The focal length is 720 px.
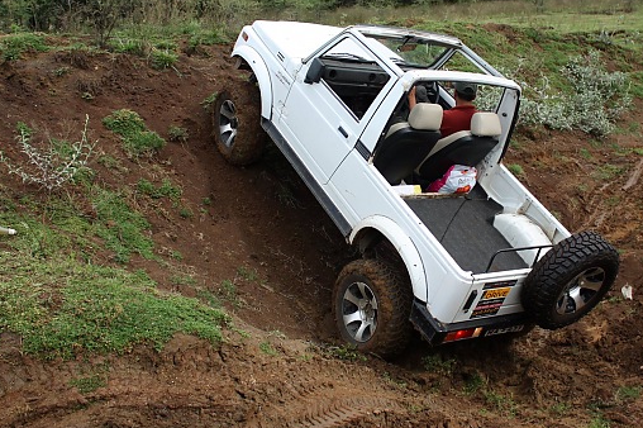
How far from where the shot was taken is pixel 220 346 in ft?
16.9

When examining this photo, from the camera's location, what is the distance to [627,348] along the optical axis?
6.59m

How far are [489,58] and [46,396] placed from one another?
1079cm

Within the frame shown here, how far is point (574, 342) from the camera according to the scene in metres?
6.82

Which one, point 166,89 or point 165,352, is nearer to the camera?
point 165,352

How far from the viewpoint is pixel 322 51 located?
7016 mm

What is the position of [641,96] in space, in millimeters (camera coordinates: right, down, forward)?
(6403, -2345, 13986)

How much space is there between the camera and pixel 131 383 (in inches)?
183

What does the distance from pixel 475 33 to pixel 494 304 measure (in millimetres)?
9289

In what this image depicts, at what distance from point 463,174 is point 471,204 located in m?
0.32

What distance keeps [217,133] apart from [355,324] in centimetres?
318

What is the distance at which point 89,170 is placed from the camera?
7064 mm

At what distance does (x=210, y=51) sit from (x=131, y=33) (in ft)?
3.97

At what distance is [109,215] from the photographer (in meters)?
6.79

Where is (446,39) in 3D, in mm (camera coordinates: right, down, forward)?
(1313, -1833, 7427)

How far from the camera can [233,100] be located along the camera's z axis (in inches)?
312

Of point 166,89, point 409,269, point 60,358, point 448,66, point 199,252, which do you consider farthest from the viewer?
point 448,66

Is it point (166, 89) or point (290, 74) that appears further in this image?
point (166, 89)

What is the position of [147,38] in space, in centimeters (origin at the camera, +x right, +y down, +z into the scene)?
(-248, -250, 1026)

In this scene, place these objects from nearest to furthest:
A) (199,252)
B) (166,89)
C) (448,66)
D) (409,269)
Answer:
(409,269)
(199,252)
(166,89)
(448,66)

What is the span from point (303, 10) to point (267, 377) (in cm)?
1326

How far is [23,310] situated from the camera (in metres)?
4.80
